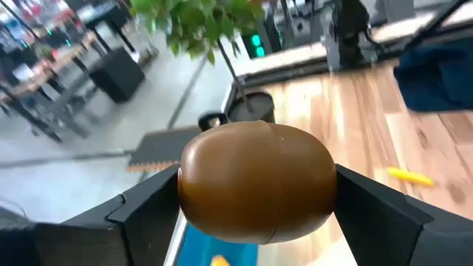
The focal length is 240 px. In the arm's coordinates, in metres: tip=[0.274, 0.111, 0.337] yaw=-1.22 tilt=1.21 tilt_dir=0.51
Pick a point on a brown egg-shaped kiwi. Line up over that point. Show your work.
Brown egg-shaped kiwi: pixel (256, 188)
Spot straight below the gripper: (260, 176)
Error right in the picture ≈ 0.006 m
Error up in the picture ≈ -0.022 m
Picture right, in the arm's axes = (cos(yaw), sin(yaw)) = (cos(-1.22), sin(-1.22)) = (0.344, -0.939)
Picture up, in the arm's axes = (-sin(yaw), cos(yaw)) = (0.939, 0.344)
Move = error right * picture right + error up * picture up = 0.006 * (0.344, -0.939) + (-0.022) * (0.939, 0.344) = (-0.019, -0.013) m
Target = tip + move = (0.274, 0.111) + (-0.019, -0.013) = (0.255, 0.098) m
Length of the move = sqrt((-0.019)^2 + (-0.013)^2) = 0.023 m
Already lined up (within 0.02 m)? 0.023 >= 0.02, so no
